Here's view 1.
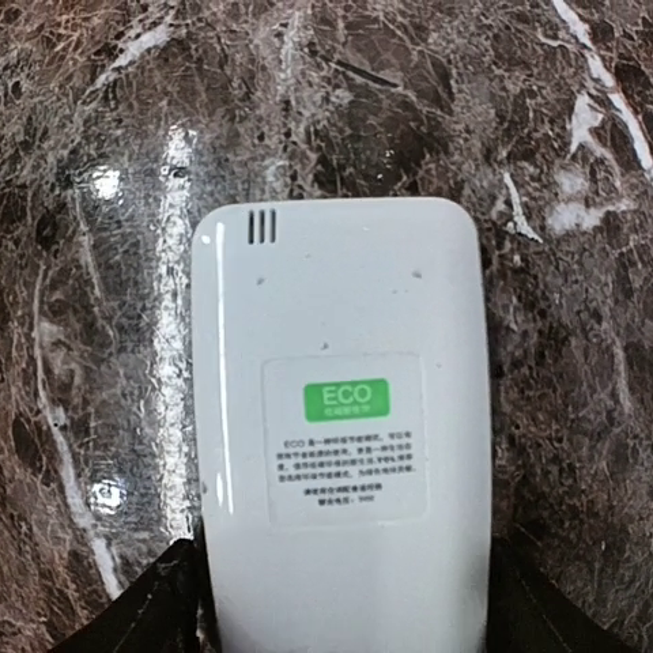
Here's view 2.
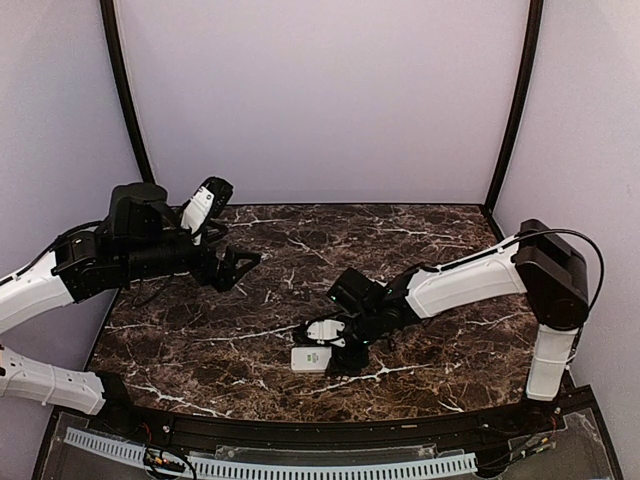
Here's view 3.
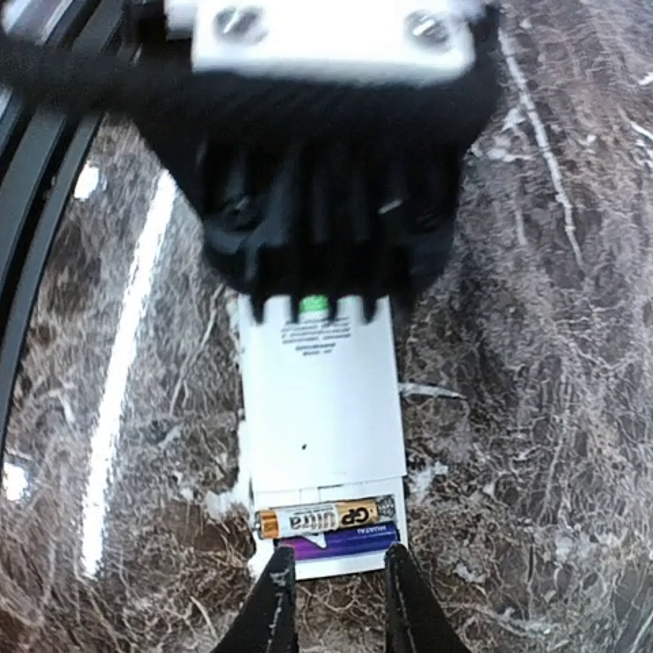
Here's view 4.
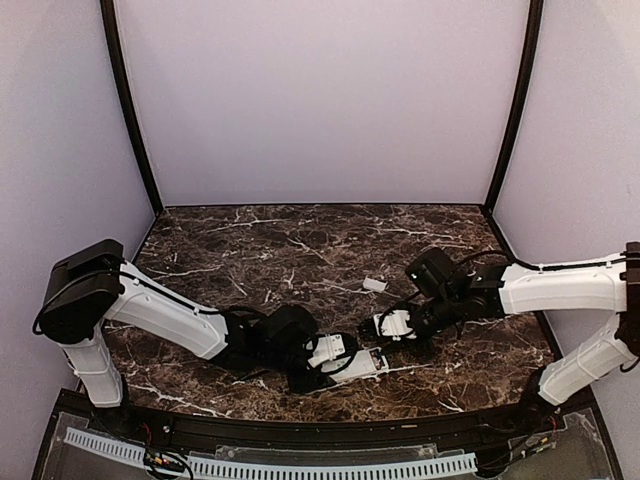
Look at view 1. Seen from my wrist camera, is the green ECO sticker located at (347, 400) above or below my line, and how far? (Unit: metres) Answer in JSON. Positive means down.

{"down_m": -0.039}

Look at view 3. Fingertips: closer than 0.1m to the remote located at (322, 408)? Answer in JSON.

{"answer": true}

